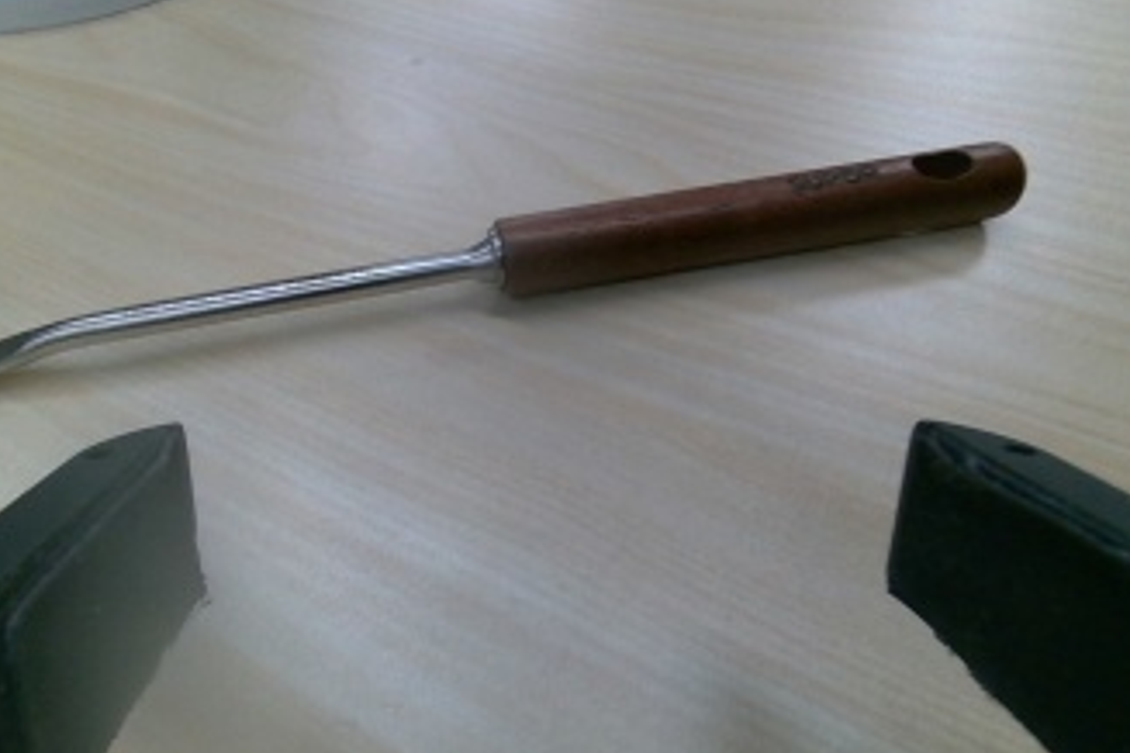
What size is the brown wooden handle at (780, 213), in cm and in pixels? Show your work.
True span ~ 12.3 cm
Endpoints: (503, 259), (1025, 174)
Apparent span = sqrt((1025 - 503)**2 + (259 - 174)**2) = 529 px
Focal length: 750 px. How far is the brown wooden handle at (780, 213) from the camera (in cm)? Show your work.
Depth = focal length * true span / apparent span = 750 * 12.3 / 529 = 17.4 cm
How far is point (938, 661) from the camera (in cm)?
12.3
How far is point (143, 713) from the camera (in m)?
0.12
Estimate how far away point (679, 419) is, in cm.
15.3
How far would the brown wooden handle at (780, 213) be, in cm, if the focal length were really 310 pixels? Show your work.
Depth = focal length * true span / apparent span = 310 * 12.3 / 529 = 7.2 cm
